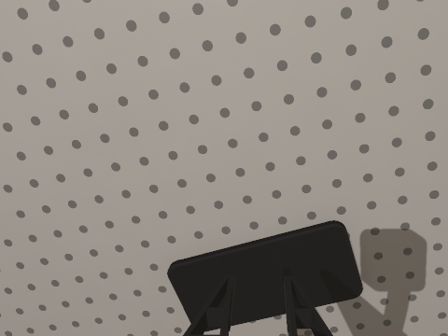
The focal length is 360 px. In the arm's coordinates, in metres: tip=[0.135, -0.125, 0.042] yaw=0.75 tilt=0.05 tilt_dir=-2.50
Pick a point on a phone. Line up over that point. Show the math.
Phone: pixel (265, 269)
Spot straight below the gripper: (267, 188)
Offset right in the picture ≈ -0.001 m
Offset up in the picture ≈ -0.064 m
Picture right, in the arm's axes = (cos(yaw), sin(yaw)) = (cos(0.75), sin(0.75)) = (0.732, 0.682)
Picture up, in the arm's axes = (-sin(yaw), cos(yaw)) = (-0.682, 0.732)
Move = offset right · picture right + offset up · picture up = -0.001 · (0.732, 0.682) + (-0.064) · (-0.682, 0.732) = (0.043, -0.048) m
Goal = tip + move = (0.135, -0.125) + (0.043, -0.048) = (0.178, -0.173) m
Length of the move = √(0.043² + (-0.048)²) = 0.064 m
Lined up to begin with (within 0.02 m)? 0.064 ≥ 0.02, so no
